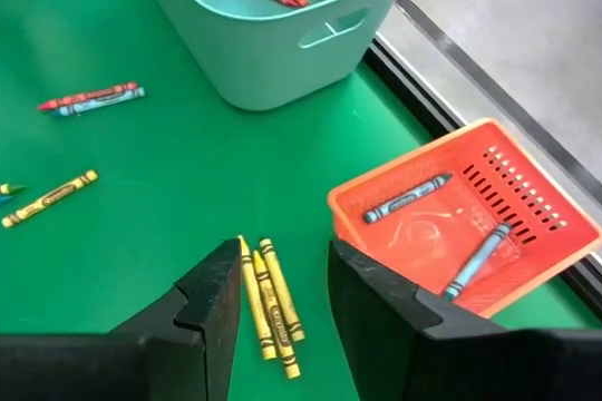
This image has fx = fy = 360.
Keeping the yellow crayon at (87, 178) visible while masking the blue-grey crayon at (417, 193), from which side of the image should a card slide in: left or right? right
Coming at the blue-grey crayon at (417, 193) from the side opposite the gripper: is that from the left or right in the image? right
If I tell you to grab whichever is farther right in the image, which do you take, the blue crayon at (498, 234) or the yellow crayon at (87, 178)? the blue crayon
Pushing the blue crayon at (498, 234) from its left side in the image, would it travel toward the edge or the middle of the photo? the edge
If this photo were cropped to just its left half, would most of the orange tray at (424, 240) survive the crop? no
